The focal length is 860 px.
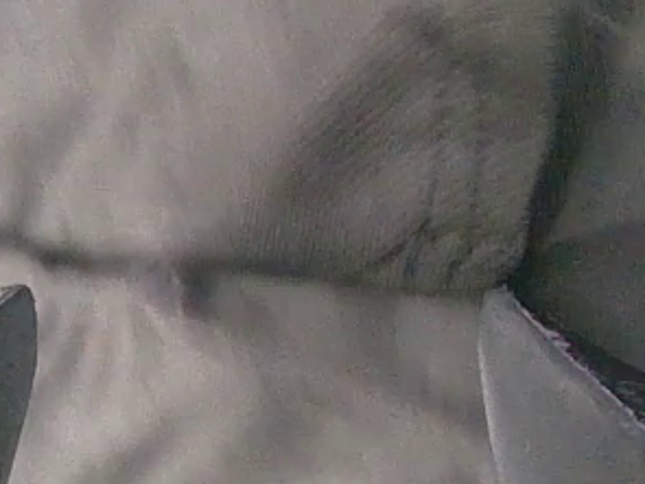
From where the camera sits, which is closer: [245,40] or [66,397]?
[245,40]

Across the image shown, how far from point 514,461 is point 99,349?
0.109m

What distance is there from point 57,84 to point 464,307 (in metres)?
0.091

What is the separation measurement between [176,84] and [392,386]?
0.072m

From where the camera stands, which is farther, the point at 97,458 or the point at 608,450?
the point at 97,458

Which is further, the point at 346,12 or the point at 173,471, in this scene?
the point at 173,471

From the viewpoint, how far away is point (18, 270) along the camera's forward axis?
0.653 feet

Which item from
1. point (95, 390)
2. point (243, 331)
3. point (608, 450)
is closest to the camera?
point (608, 450)

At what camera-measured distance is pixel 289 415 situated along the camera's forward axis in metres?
0.186

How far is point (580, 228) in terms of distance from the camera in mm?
141

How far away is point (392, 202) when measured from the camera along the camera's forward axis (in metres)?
0.152

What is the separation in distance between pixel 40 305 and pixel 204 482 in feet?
0.189

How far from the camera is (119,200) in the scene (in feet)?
0.582

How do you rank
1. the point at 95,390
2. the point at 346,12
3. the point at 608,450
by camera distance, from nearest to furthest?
the point at 608,450
the point at 346,12
the point at 95,390

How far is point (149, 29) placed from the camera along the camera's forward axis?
0.156m

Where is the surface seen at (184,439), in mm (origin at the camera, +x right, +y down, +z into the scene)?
(-32, 46, 202)

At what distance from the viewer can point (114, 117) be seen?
0.168 m

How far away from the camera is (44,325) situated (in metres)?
0.204

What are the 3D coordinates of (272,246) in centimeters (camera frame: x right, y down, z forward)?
(-1.0, 0.1, 16.7)

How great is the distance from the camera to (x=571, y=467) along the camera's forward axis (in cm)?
10.1

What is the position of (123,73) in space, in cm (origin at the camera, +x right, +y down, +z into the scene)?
(-3.8, -3.2, 16.3)

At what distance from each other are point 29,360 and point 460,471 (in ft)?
0.283

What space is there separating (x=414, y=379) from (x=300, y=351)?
24mm
